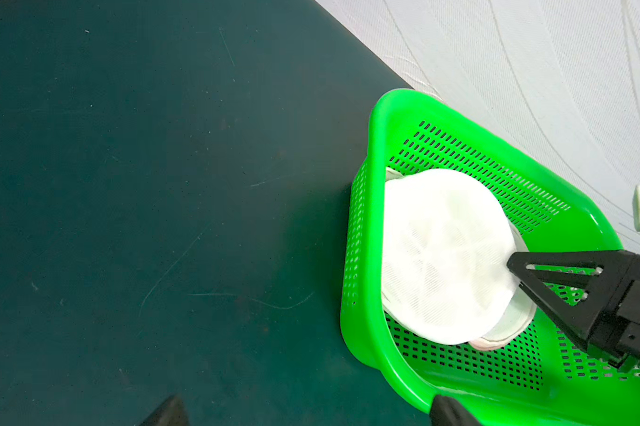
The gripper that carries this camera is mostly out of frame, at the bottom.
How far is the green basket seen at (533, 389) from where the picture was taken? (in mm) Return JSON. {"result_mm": 361}
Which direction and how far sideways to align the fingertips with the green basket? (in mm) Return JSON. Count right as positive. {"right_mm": 255}
